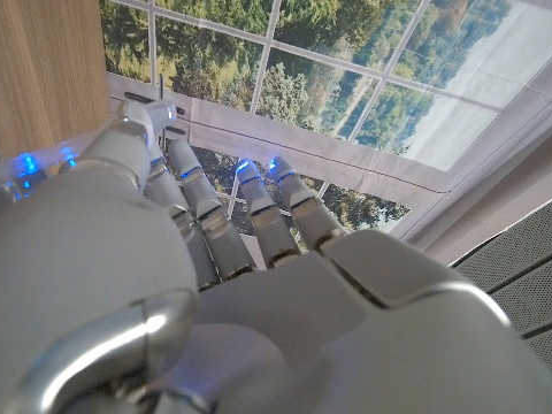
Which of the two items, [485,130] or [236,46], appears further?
[485,130]

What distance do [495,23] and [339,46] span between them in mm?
195

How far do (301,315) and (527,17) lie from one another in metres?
0.523

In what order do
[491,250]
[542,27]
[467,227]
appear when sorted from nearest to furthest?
[542,27], [467,227], [491,250]

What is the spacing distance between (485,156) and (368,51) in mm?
287

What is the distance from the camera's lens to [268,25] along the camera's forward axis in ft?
1.335

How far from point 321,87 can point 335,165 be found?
0.499 feet

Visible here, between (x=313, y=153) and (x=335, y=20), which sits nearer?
(x=335, y=20)

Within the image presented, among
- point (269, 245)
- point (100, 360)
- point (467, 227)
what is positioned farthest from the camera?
point (467, 227)

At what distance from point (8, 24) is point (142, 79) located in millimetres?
219

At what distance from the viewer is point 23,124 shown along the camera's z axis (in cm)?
29.6

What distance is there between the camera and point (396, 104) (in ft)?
1.556

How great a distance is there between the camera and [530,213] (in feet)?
1.866

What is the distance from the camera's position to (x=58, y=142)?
36.5 centimetres

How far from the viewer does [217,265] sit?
11.1 cm

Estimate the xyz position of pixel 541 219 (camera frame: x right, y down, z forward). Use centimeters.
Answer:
(101.6, 4.6, 118.2)

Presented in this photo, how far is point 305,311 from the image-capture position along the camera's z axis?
0.207 ft

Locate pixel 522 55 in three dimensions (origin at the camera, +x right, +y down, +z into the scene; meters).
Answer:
(0.338, -0.194, 0.424)

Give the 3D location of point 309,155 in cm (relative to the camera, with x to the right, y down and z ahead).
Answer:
(6.5, -9.6, 54.9)

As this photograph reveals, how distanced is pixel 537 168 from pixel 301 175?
391 millimetres

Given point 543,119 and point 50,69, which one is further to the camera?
point 543,119

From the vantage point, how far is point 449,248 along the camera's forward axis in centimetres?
65.6

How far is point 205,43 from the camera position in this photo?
423mm
